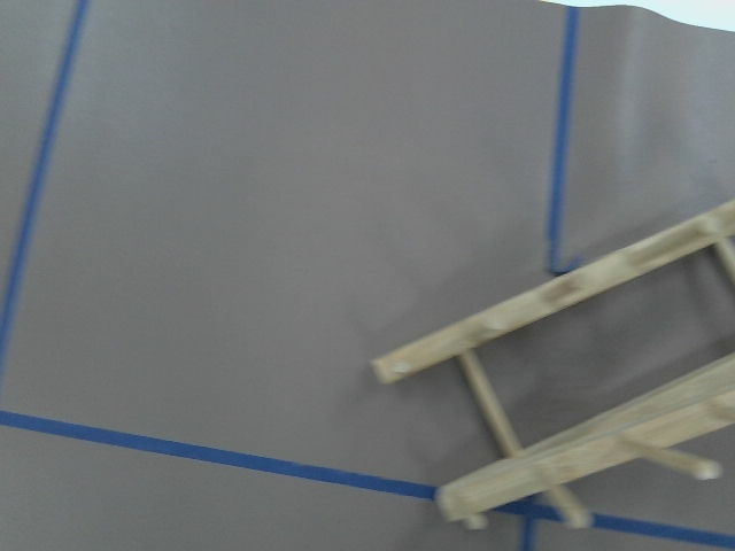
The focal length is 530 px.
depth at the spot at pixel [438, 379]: 39.5 cm.
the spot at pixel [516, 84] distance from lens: 42.9 cm.
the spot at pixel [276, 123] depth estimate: 42.4 cm.
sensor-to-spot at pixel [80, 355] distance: 39.7 cm.
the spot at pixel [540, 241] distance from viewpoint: 41.0 cm.
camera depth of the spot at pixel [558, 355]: 39.6 cm.
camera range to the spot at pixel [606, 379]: 39.3 cm.
